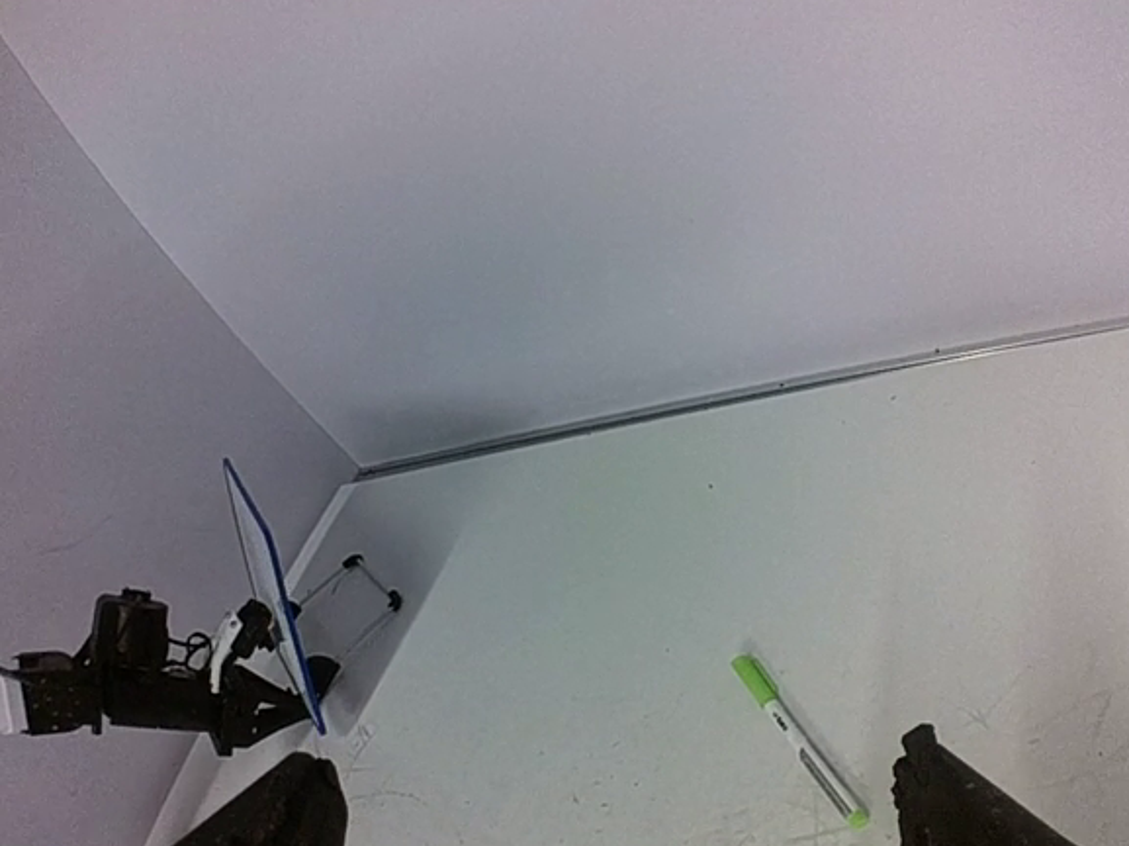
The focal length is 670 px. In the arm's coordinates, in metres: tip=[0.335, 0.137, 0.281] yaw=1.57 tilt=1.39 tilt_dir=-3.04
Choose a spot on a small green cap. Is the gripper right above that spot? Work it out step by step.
Small green cap: pixel (746, 666)
Going straight down, the gripper lands: below the picture
Error right in the picture ≈ -0.055 m
Error up in the picture ≈ 0.202 m
Picture right, in the arm's axes = (cos(yaw), sin(yaw)) = (cos(1.57), sin(1.57)) = (0.001, 1.000)
Picture up, in the arm's axes = (-sin(yaw), cos(yaw)) = (-1.000, 0.001)
Move = error right × picture right + error up × picture up = -0.055 × (0.001, 1.000) + 0.202 × (-1.000, 0.001) = (-0.202, -0.055) m
New position = tip + move = (0.335, 0.137) + (-0.202, -0.055) = (0.133, 0.082) m
Length of the move = √((-0.202)² + (-0.055)²) = 0.209 m
Lined up (within 0.02 m)? 0.209 ≥ 0.02, so no
